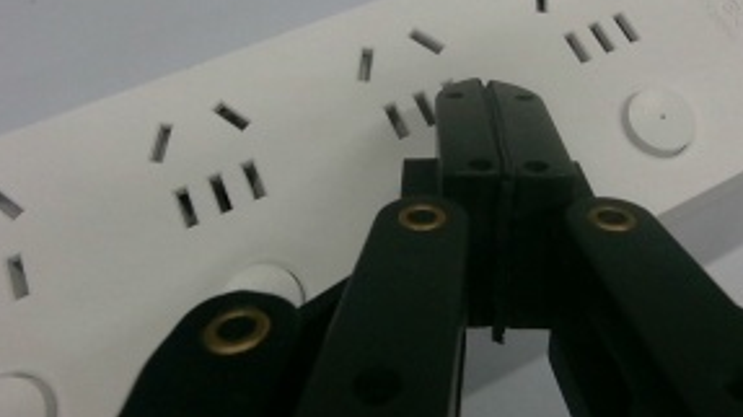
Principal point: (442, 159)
Give me the signed offset of the round button from the camera along each of the axes x forward, y right, z down, in cm.
(11.1, 4.3, -0.8)

What is the camera-relative position of the power strip, in cm, with the axes x forward, y right, z down?
(10.9, -3.0, -1.0)

